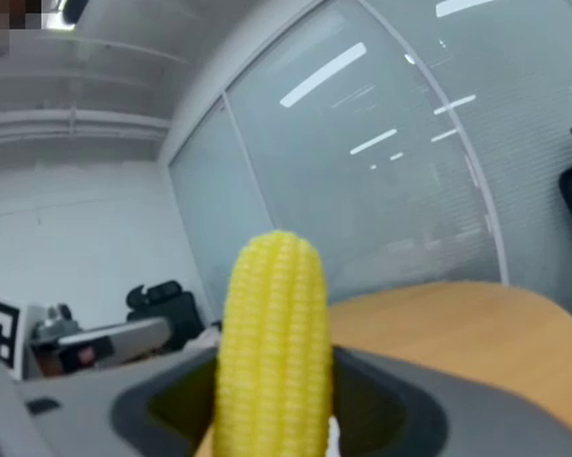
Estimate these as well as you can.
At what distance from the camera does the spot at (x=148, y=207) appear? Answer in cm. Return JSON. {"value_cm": 185.9}
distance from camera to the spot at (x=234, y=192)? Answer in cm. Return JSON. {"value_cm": 142.9}
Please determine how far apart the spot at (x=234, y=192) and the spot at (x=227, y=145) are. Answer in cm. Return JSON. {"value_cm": 35.4}
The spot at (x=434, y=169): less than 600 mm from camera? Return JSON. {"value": false}
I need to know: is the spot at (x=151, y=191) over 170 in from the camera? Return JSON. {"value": false}
